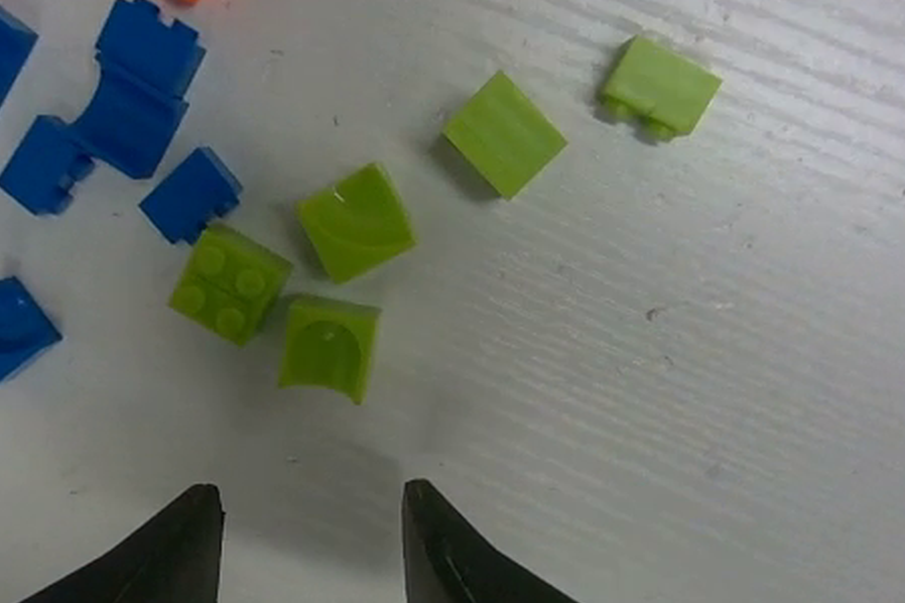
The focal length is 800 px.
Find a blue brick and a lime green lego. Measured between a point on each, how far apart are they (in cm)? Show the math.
Blue brick: at (202, 188), depth ≈ 14.2 cm
Lime green lego: at (502, 132), depth ≈ 12.5 cm
Offset across the image ≈ 5.0 cm
Depth offset = 14.2 − 12.5 = 1.7 cm
Straight-line distance = √(offset across the image² + depth offset²) = √(5.0² + 1.7²) = 5.3 cm
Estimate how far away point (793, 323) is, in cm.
14.3
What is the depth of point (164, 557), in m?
0.104
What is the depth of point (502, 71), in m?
0.123
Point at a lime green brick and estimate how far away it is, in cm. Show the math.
Pixel: (355, 222)
Opposite edges: (314, 245), (401, 202)
Size in the image = √((401 − 314)² + (245 − 202)²) = 97 px
Real size ≈ 1.7 cm
Depth = focal length × real size ÷ size in the image = 800 × 1.7 ÷ 97 = 14.0 cm
